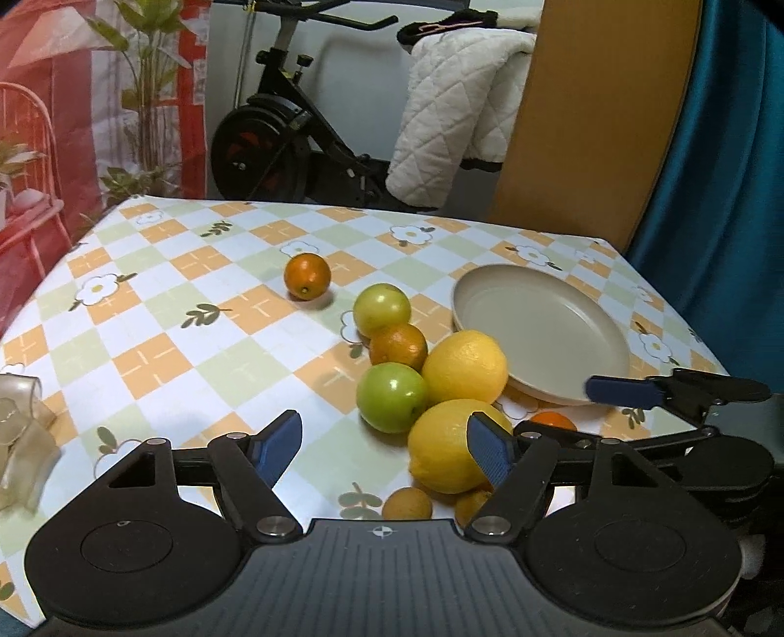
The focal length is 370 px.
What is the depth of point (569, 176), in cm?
60.8
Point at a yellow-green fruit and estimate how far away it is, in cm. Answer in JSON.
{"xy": [466, 366], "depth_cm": 23.2}
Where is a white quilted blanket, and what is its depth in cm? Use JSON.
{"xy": [466, 80], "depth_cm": 66.2}
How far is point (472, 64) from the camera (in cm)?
64.3
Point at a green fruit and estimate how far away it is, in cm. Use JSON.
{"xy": [390, 392], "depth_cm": 22.1}
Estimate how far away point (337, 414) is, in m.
0.248
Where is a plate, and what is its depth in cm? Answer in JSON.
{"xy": [556, 339], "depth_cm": 34.2}
